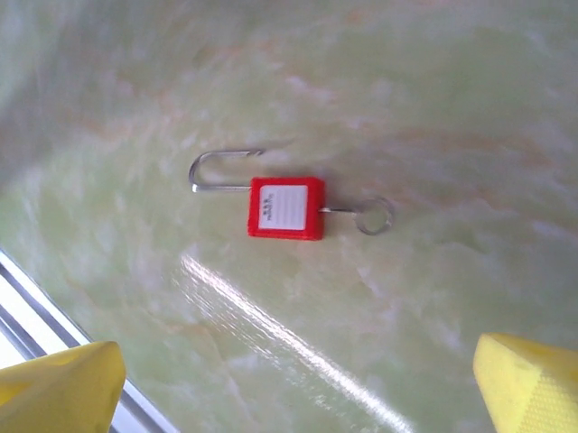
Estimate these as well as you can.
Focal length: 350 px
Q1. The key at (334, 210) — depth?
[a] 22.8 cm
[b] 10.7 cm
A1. [a]

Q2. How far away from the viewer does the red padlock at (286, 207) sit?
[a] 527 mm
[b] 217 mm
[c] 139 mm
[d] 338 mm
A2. [b]

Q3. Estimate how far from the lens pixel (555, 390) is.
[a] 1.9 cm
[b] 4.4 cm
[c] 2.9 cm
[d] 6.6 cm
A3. [d]

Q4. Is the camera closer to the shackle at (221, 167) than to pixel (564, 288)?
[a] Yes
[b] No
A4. [b]

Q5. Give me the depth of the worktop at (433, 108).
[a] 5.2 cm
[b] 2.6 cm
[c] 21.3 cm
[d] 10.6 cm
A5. [c]

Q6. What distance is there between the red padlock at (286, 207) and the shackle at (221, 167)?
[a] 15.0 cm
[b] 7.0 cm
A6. [b]

